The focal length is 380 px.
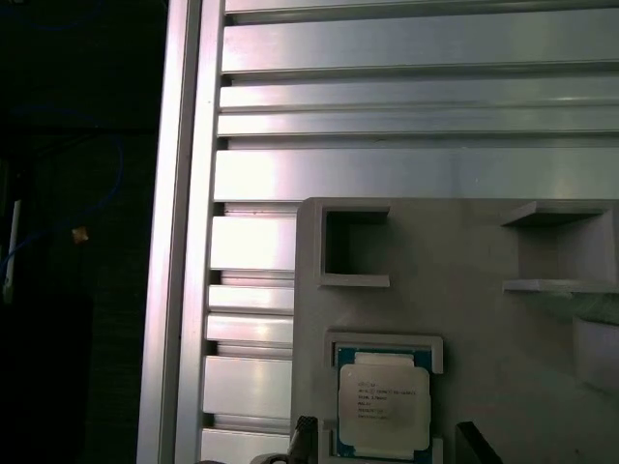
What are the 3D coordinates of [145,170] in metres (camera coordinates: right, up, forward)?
(-0.468, 0.188, 1.085)

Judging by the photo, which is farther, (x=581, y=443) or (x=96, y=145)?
(x=96, y=145)

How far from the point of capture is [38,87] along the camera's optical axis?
1158 mm

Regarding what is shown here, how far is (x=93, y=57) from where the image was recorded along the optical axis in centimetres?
114.8

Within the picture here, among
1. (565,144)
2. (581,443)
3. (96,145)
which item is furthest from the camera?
(96,145)

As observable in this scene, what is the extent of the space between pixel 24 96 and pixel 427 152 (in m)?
1.388

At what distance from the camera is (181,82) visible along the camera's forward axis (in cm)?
23.1

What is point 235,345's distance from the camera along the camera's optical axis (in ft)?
0.707

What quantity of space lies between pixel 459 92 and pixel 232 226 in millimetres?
149

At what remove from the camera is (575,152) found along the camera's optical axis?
203 mm

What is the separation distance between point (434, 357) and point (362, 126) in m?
0.130

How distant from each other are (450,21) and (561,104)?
77mm

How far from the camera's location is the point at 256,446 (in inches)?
8.12

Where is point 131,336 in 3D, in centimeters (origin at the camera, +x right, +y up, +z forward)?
(-48.9, -27.4, 103.9)

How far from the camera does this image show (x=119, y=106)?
3.663ft

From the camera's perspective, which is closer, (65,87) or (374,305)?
(374,305)

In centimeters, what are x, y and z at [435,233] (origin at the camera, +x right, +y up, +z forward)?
(6.6, 0.2, 20.2)

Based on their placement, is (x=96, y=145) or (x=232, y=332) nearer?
(x=232, y=332)

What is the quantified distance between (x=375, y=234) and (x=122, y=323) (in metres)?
1.033

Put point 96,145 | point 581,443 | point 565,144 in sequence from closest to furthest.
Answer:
point 581,443 < point 565,144 < point 96,145

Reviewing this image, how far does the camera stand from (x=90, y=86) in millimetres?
1136

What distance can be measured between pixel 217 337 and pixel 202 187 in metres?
0.087

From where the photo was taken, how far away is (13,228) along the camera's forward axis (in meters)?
0.962
